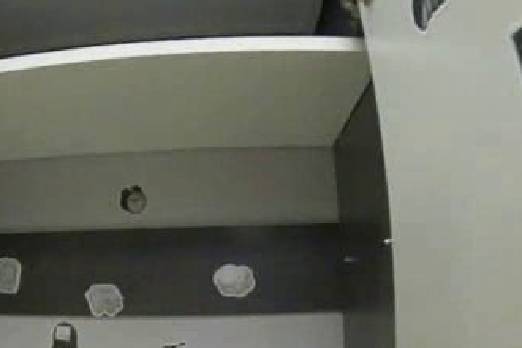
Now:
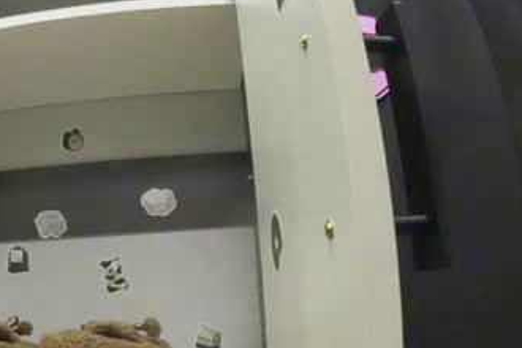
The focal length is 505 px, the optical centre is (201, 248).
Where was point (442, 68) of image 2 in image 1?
out of view
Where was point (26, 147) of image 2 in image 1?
[77, 205]
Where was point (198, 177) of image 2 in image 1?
[281, 253]
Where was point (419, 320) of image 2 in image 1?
out of view
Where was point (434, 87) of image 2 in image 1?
out of view
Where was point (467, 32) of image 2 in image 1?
out of view
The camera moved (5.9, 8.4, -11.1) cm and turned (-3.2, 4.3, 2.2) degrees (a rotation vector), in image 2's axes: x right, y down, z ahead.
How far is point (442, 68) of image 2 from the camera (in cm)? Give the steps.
Same point in image 1: out of view, so can't triangulate
Estimated depth ≈ 91.3 cm
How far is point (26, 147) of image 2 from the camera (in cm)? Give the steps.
Same point in image 1: (77, 205)
Lens distortion: too large to triangulate
Estimated depth ≈ 75.0 cm
